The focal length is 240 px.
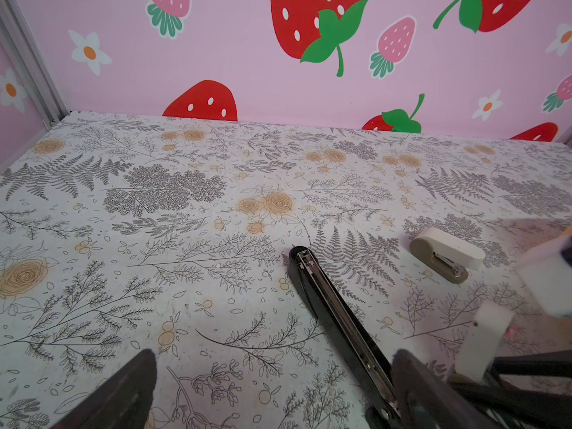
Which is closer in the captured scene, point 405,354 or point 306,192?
point 405,354

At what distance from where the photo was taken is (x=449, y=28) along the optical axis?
478 mm

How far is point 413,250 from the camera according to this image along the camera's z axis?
30.1 centimetres

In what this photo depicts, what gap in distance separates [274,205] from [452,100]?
50.6cm

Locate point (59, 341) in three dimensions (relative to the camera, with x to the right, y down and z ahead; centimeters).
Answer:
(-18.6, 9.8, 18.5)

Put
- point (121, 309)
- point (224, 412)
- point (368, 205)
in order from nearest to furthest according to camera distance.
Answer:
point (224, 412) < point (121, 309) < point (368, 205)

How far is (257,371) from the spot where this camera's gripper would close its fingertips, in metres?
0.121

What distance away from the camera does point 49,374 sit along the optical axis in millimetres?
169

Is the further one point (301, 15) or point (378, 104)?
point (378, 104)

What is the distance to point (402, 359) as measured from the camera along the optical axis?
0.283 ft

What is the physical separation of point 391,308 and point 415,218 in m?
0.156

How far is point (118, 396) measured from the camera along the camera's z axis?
6.7 centimetres

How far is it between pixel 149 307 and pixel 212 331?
63 mm

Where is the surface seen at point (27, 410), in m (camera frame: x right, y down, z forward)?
(-0.181, 0.128, 0.153)

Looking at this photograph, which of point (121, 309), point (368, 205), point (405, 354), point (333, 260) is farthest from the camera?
point (368, 205)

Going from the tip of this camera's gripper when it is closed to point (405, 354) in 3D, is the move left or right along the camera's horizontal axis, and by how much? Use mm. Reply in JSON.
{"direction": "right", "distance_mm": 48}

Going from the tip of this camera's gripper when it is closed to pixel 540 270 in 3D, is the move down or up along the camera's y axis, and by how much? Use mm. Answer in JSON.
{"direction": "up", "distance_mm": 30}

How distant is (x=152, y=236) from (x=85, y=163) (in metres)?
0.186

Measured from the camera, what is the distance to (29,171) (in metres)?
0.318

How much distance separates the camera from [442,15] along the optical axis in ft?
1.519

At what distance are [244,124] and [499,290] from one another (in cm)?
46.5

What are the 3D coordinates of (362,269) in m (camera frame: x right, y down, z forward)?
(0.088, 0.060, 0.278)

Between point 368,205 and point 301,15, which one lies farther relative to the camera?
point 301,15

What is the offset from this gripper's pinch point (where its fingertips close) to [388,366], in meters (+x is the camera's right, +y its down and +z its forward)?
(0.083, 0.054, 0.091)

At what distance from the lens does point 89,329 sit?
19.4cm

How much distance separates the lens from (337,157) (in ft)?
1.463

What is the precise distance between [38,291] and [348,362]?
11.20 inches
